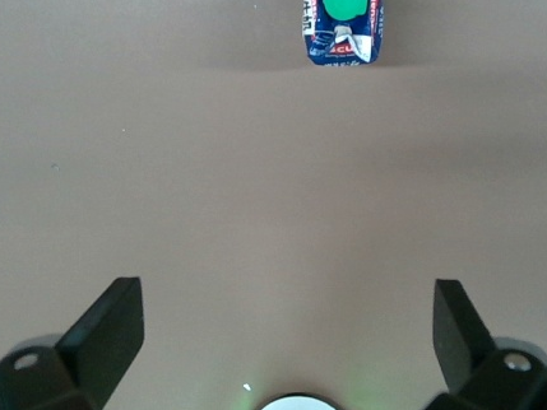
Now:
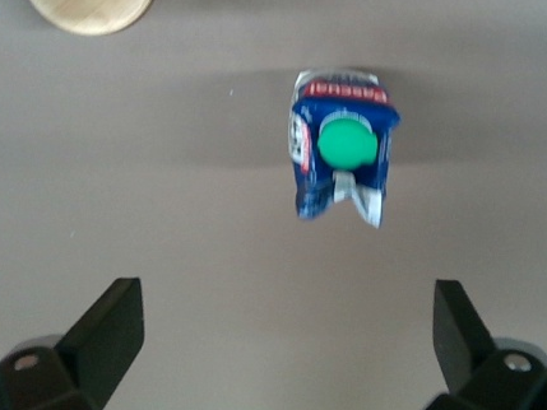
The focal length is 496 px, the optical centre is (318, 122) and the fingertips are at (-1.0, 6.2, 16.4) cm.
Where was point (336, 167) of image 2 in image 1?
[337, 20]
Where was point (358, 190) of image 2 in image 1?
[353, 36]
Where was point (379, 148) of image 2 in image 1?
[369, 3]
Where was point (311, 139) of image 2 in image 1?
out of view
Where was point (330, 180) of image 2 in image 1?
[333, 31]
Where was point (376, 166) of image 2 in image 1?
[367, 15]
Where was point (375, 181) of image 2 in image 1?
[366, 28]
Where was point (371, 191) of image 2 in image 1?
[363, 36]
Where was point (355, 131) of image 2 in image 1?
out of view
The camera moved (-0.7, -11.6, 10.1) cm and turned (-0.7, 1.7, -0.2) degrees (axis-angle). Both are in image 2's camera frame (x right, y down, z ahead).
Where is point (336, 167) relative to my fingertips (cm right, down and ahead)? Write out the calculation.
In image 1: (337, 20)
Lens distortion: small
Corrected for the turn = (337, 20) rotated by (0.7, -1.7, 0.2) degrees = (323, 14)
Shift in y = 14 - 167 = -153 px
Pixels from centre = 14 - 122 = -108 px
Depth = (focal length × move down - pixels from centre × move ahead) / shift = (496 × (-11.6) - (-108) × 10.1) / (-153) = (-5753.6 - (-1090.8)) / (-153) = -4662.8 / (-153) = 30.5 cm
Right of the camera = (x - centre x) × depth / focal length = (336 - 318) × 30.5 / 496 = 1.1 cm
Down from the camera = (y - centre y) × depth / focal length = (167 - 122) × 30.5 / 496 = 2.8 cm
From the fingertips = (right, down, depth) - fingertips = (1.1, 2.8, 30.5) - (-1.0, 6.2, 16.4) = (2.1, -3.4, 14.1) cm
Between the fingers? no
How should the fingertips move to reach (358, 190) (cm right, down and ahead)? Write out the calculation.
In image 1: (353, 36)
Lens distortion: small
Corrected for the turn = (353, 36) rotated by (0.7, -1.7, 0.2) degrees = (339, 30)
Shift in y = 30 - 190 = -160 px
Pixels from centre = 30 - 122 = -92 px
Depth = (focal length × move down - pixels from centre × move ahead) / shift = (496 × (-11.6) - (-92) × 10.1) / (-160) = (-5753.6 - (-929.2)) / (-160) = -4824.4 / (-160) = 30.2 cm
Right of the camera = (x - centre x) × depth / focal length = (358 - 318) × 30.2 / 496 = 2.4 cm
Down from the camera = (y - centre y) × depth / focal length = (190 - 122) × 30.2 / 496 = 4.1 cm
From the fingertips = (right, down, depth) - fingertips = (2.4, 4.1, 30.2) - (-1.0, 6.2, 16.4) = (3.4, -2.1, 13.8) cm
Between the fingers? no
